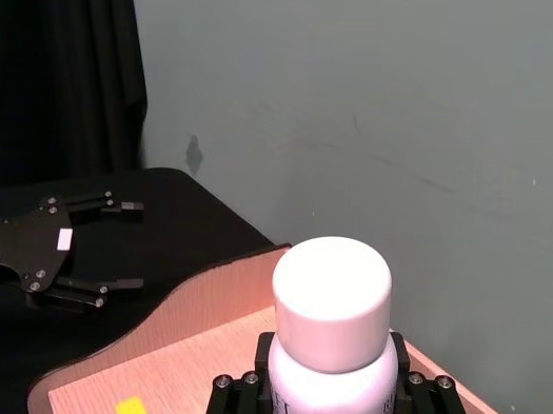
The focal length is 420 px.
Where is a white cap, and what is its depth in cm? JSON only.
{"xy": [331, 282], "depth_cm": 12.1}
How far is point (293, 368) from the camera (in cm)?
12.7
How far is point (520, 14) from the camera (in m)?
0.292
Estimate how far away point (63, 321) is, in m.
0.416
